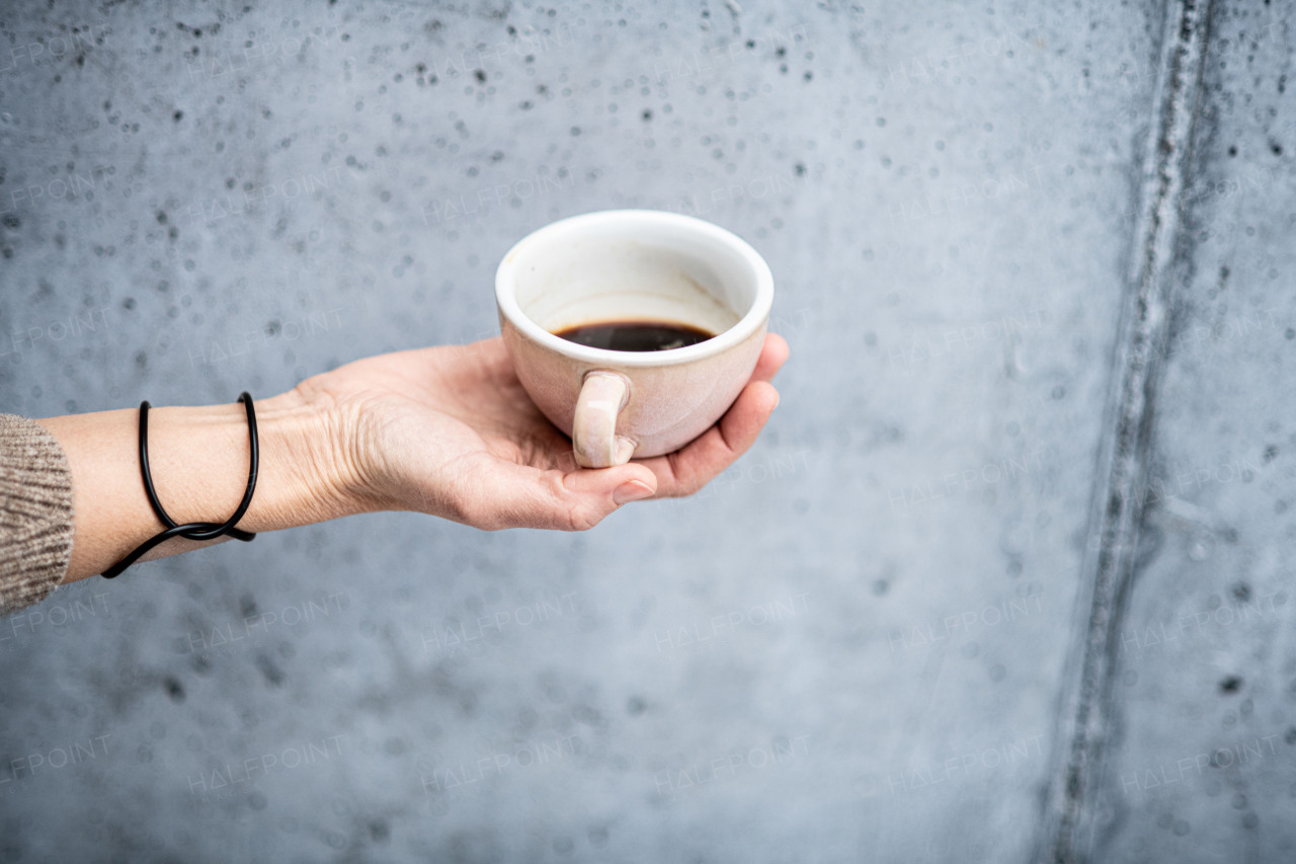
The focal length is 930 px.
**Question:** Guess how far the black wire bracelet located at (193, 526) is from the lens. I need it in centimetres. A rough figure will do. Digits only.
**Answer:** 32

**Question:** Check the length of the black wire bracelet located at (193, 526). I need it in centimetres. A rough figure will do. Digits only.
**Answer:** 8

